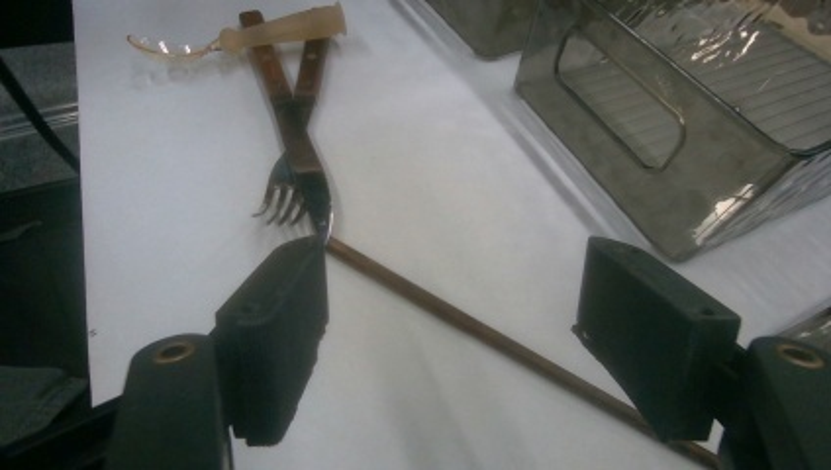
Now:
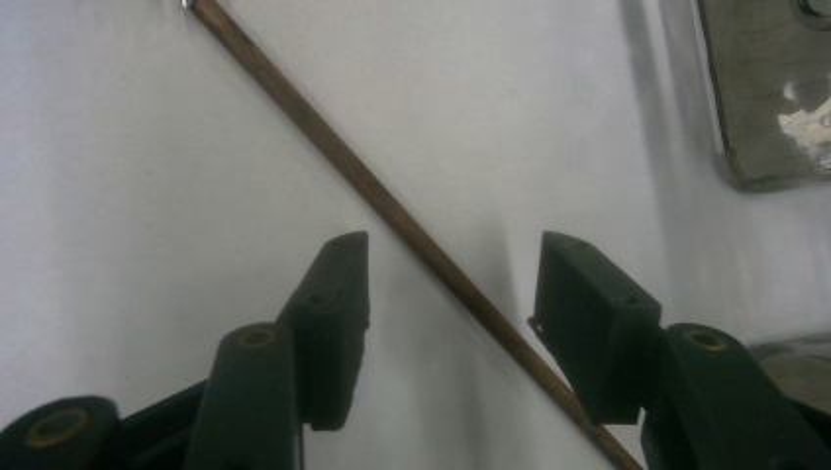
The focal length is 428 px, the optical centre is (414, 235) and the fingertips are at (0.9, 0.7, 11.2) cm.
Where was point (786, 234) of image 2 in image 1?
[715, 281]
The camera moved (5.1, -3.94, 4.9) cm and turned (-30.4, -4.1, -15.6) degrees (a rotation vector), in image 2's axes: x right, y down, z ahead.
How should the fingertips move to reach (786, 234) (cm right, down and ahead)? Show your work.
Match in image 1: (715, 281)
Lens distortion: small
With the camera's turn undone = (715, 281) rotated by (30.4, 4.1, 15.6) degrees = (782, 138)
Shift in y = 138 - 234 = -96 px
Pixels from centre = 138 - 235 = -97 px
Depth = (focal length × move down - pixels from centre × move ahead) / shift = (428 × (-3.94) - (-97) × 4.9) / (-96) = (-1686.32 - (-475.3)) / (-96) = -1211.02 / (-96) = 12.6 cm
Right of the camera ≈ 11.1 cm
Down from the camera ≈ 0.0 cm
From the fingertips = (right, down, depth) - fingertips = (11.1, 0.0, 12.6) - (0.9, 0.7, 11.2) = (10.2, -0.7, 1.4) cm
Between the fingers? no
